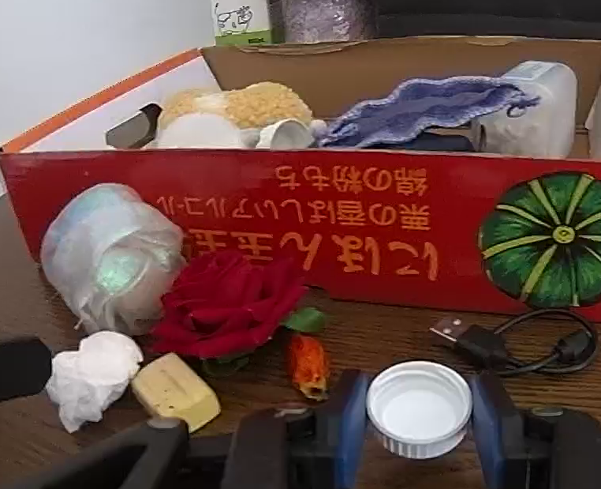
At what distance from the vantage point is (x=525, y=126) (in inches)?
10.65

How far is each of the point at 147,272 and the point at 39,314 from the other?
10.2 centimetres

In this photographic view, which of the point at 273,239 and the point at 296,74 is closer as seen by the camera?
the point at 273,239

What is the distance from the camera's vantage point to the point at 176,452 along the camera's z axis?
8.7 centimetres

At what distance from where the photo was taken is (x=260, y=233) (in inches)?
9.69

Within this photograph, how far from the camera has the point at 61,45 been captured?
0.965 metres

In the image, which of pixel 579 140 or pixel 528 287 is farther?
pixel 579 140

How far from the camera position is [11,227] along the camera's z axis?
39.3 centimetres

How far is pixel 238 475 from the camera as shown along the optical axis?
3.04 inches

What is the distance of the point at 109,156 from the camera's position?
0.255 meters

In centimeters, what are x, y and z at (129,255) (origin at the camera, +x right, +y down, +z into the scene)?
(-6.7, 0.4, 22.1)

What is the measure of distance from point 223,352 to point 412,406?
0.096m

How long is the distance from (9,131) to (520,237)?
122.1 cm

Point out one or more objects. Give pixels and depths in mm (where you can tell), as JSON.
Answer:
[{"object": "black USB cable", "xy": [521, 347]}, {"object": "white plastic bottle cap", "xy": [419, 410], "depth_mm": 125}, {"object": "pale yellow block", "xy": [176, 390], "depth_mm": 200}]

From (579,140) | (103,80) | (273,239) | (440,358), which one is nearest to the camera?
(440,358)

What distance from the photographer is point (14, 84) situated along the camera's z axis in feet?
3.543

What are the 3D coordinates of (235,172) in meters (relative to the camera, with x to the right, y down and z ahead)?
(-0.026, -0.028, 0.233)

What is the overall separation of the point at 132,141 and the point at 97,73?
0.658m
